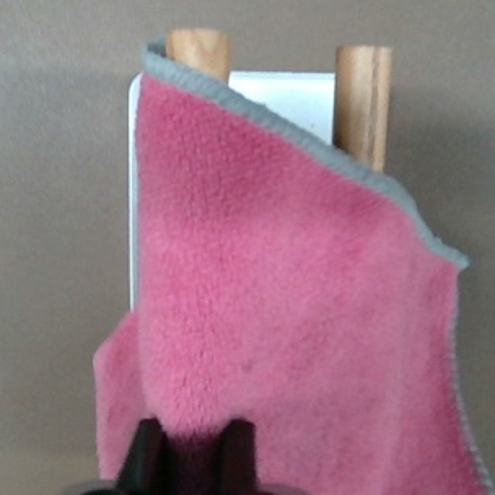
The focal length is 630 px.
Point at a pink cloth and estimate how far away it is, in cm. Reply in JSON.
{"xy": [297, 310], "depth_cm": 15.3}
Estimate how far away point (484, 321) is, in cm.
28.5
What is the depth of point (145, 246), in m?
0.144
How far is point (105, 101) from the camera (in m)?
0.268
